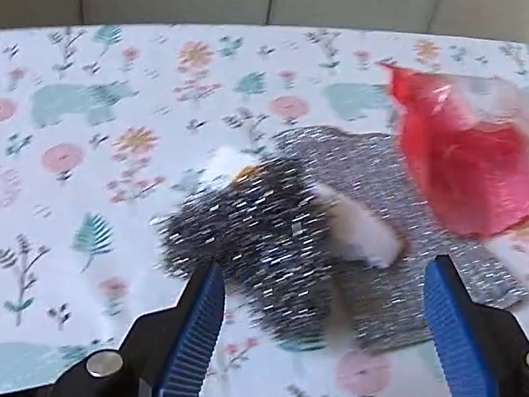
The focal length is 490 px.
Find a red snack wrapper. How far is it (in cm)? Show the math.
Pixel: (466, 138)
Edge pixels: (452, 76), (495, 234)
Span in pixels = √((495 − 452)² + (234 − 76)²) = 164 px
Real span ≈ 9.0 cm
Depth = focal length × real span ÷ span in pixels = 490 × 9.0 ÷ 164 = 26.9 cm
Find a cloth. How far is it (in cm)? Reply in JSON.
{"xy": [9, 253], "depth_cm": 18.4}
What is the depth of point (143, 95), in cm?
27.9
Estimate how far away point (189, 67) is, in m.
0.305
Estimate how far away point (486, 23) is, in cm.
119.7
